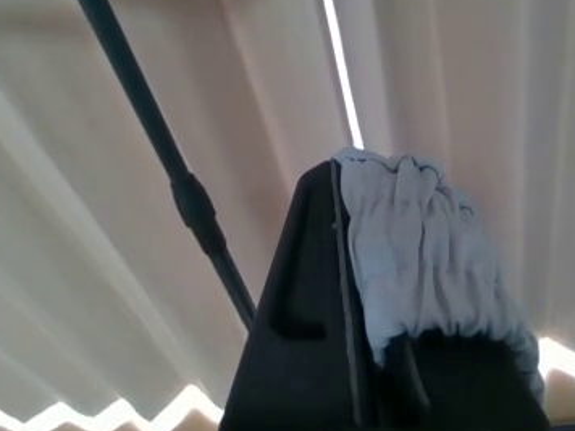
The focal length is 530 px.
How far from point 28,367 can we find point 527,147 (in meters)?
1.050

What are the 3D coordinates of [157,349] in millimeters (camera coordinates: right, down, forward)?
(-266, 276, 1108)

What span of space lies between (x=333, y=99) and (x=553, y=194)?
36.4cm

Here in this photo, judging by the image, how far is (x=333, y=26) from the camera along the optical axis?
0.549 metres

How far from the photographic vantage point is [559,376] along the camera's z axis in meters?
1.066

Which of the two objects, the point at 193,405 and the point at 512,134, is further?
the point at 193,405

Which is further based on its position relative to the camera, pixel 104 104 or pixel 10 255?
pixel 10 255

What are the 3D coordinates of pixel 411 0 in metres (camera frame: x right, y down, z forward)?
(0.130, -0.226, 0.539)

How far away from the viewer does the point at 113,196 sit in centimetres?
75.6

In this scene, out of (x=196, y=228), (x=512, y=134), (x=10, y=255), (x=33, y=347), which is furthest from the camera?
(x=33, y=347)

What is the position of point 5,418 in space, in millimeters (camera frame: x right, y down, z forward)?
(-685, 496, 1322)

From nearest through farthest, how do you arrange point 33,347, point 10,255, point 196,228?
point 196,228 < point 10,255 < point 33,347

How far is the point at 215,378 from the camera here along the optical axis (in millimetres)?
1145

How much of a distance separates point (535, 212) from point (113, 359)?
33.69 inches

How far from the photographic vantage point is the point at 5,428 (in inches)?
53.05

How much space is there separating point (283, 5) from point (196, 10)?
9.8cm

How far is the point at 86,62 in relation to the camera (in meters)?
0.617

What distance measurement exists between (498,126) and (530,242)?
0.242 m

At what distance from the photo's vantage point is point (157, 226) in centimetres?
81.6

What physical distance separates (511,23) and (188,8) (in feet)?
1.133

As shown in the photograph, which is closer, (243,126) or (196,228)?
(196,228)

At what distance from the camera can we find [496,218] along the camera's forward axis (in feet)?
2.511

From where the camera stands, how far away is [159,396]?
4.024 ft
